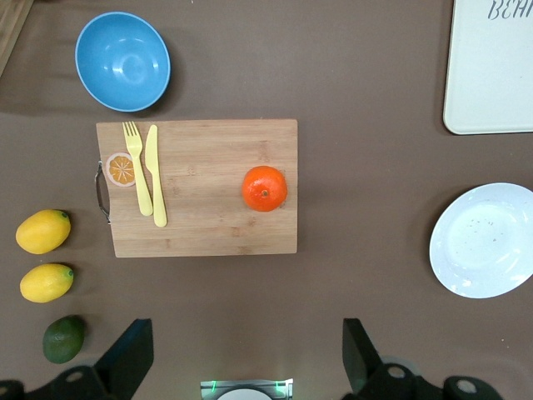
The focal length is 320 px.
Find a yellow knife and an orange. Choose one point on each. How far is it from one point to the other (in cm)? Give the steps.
Yellow knife: at (151, 153), depth ≈ 53.0 cm
Orange: at (263, 189), depth ≈ 49.8 cm
Difference across the image ≈ 19.6 cm
Depth difference = 53.0 − 49.8 = 3.2 cm
Distance = √(difference across the image² + depth difference²) = √(19.6² + 3.2²) = 19.9 cm
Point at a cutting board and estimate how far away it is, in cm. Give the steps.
Pixel: (206, 156)
Opposite edges: (108, 190), (298, 185)
Size in pixels = √((298 − 108)² + (190 − 185)²) = 190 px
Real size ≈ 32.4 cm
Distance = focal length × real size ÷ size in pixels = 320 × 32.4 ÷ 190 = 54.6 cm
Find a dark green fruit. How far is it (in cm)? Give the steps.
Pixel: (63, 337)
Opposite edges: (63, 317), (63, 362)
Size in pixels = 362 − 317 = 45 px
Real size ≈ 8.0 cm
Distance = focal length × real size ÷ size in pixels = 320 × 8.0 ÷ 45 = 56.9 cm
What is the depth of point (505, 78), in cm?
53.4
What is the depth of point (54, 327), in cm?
57.9
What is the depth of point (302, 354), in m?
0.658
